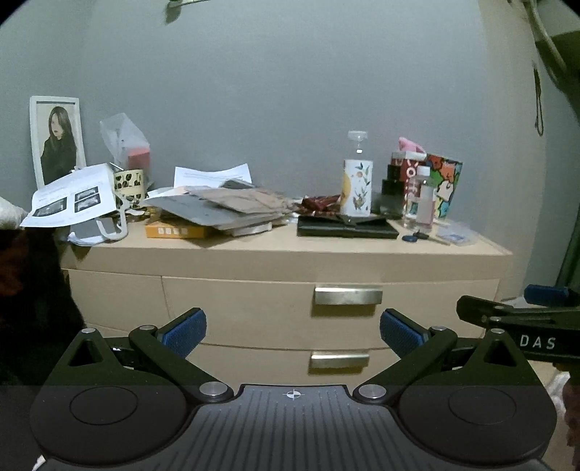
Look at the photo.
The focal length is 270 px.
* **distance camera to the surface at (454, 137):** 67 cm.
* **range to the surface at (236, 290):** 39 cm.
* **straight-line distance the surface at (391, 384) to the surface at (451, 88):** 89 cm.
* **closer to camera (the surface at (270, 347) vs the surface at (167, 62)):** The surface at (270, 347).
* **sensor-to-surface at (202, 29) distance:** 57 cm.
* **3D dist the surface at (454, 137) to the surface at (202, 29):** 83 cm.
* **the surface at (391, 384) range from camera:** 6 cm.
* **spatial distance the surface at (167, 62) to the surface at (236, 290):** 73 cm.
